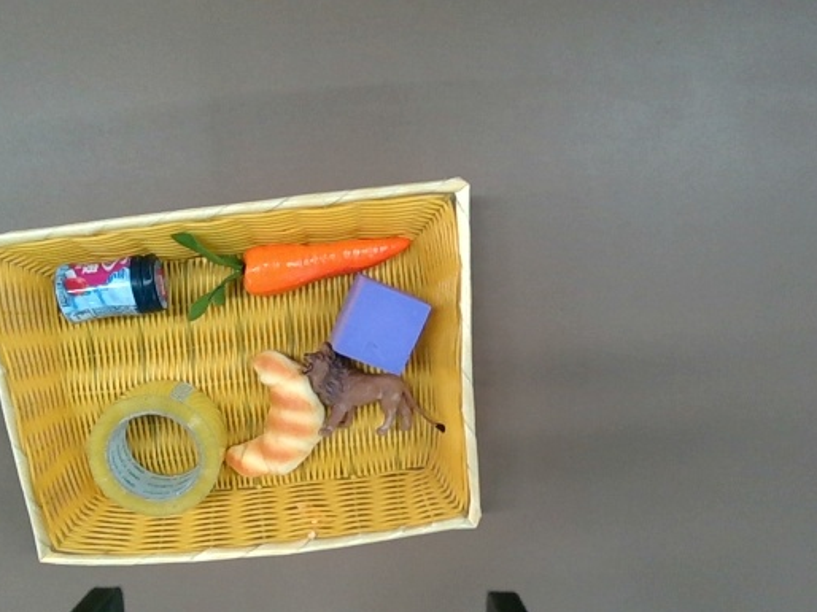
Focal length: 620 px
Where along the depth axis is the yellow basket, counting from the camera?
The depth is 57.4 centimeters.

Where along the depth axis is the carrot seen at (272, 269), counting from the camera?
The depth is 50.4 centimeters.

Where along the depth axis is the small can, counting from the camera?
The depth is 48.7 centimeters.

